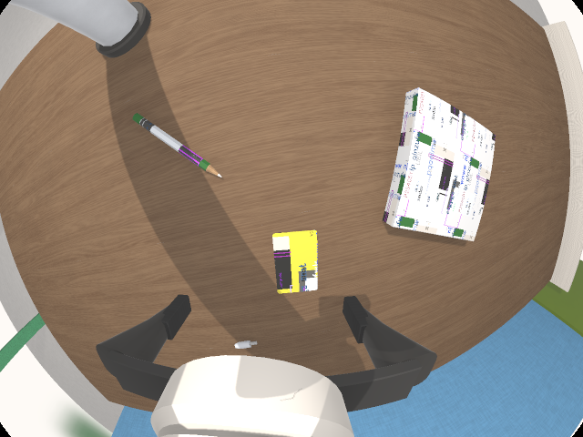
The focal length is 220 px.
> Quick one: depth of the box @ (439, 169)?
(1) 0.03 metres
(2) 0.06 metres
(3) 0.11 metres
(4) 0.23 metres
4
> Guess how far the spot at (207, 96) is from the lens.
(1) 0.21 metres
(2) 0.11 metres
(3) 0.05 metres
1
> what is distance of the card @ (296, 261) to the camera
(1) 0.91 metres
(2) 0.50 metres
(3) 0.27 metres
3
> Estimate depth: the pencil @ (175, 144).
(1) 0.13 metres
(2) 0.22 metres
2
